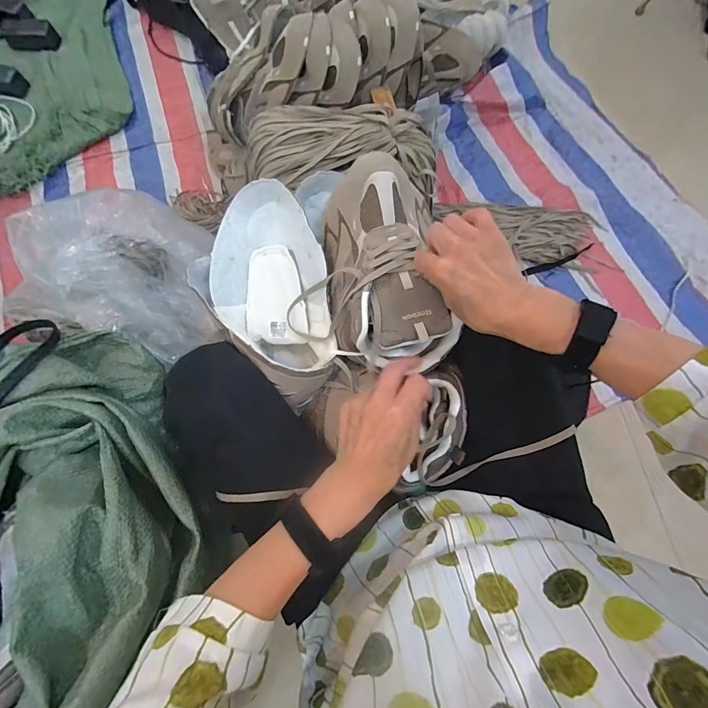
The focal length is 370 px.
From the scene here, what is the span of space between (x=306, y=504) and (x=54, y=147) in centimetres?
112.9

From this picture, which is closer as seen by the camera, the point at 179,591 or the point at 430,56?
the point at 179,591

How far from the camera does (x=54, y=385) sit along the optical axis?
41.9 centimetres

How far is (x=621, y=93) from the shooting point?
1225 millimetres

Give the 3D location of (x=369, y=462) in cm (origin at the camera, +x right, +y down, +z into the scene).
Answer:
(1.3, 9.2, 31.4)

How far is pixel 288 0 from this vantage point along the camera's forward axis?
641mm

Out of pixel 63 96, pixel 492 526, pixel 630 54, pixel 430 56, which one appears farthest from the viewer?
pixel 630 54

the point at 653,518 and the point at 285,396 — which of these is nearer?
the point at 285,396

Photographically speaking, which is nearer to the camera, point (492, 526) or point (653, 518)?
point (492, 526)

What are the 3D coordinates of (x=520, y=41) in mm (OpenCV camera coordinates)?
(446, -835, 989)

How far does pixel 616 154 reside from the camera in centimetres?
97.7

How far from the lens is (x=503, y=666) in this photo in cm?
24.2

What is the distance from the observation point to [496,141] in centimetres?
99.1

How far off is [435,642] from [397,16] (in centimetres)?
79.4

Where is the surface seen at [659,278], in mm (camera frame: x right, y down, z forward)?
(735, -181, 889)

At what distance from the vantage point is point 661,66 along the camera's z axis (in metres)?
1.122

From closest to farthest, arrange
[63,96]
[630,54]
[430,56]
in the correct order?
[430,56] → [63,96] → [630,54]

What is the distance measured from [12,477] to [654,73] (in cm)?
179.8

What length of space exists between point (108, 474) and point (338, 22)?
2.247ft

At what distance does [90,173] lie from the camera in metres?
0.925

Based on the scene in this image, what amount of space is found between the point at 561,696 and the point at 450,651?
6.9 cm

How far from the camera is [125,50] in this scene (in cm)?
101.1

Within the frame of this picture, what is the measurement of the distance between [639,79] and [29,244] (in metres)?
1.668
